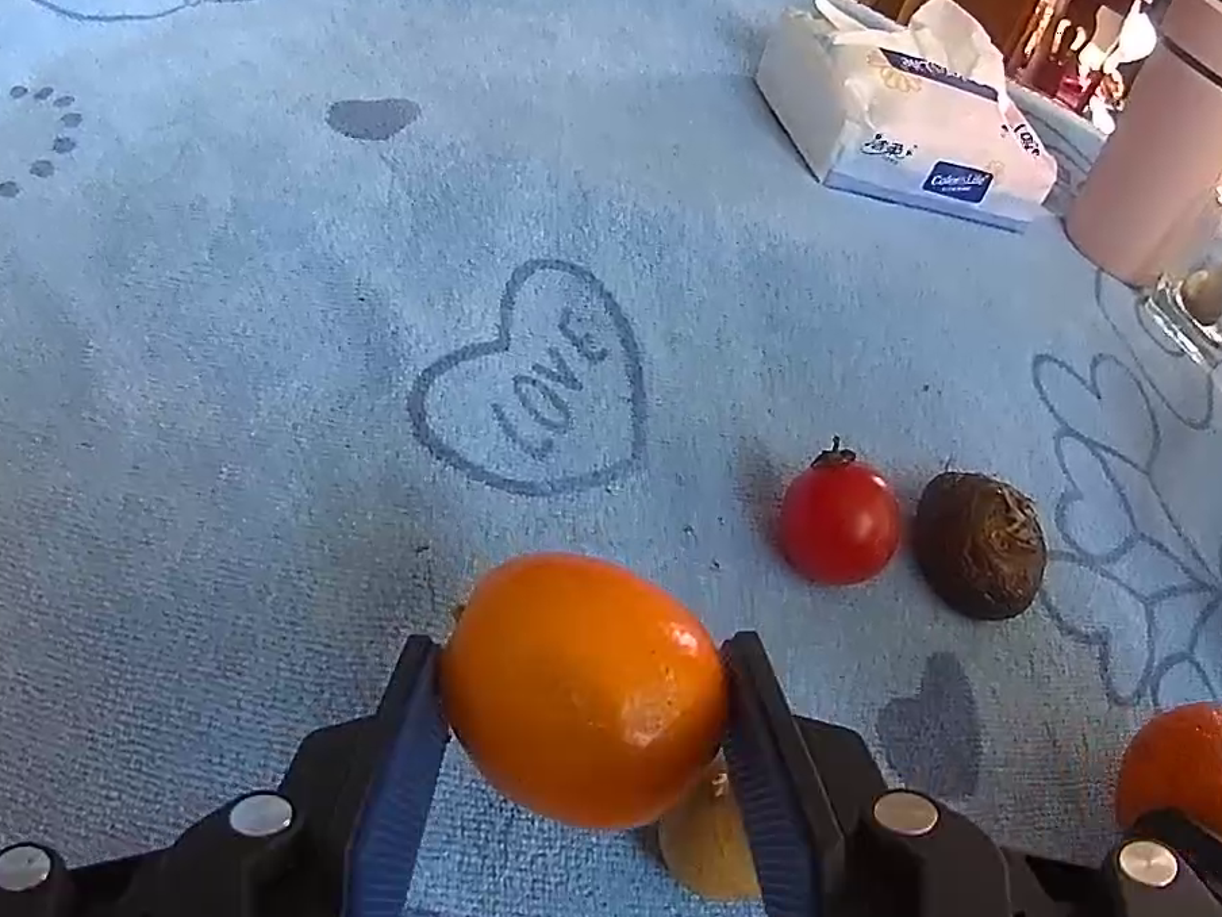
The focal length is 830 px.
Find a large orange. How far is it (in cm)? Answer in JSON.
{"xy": [579, 683], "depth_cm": 10.0}
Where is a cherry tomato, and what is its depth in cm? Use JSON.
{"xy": [842, 506], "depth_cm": 17.9}
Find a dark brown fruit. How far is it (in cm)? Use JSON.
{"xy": [978, 530], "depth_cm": 18.8}
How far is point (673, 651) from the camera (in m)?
0.105
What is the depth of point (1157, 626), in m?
0.209
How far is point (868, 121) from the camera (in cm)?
29.8
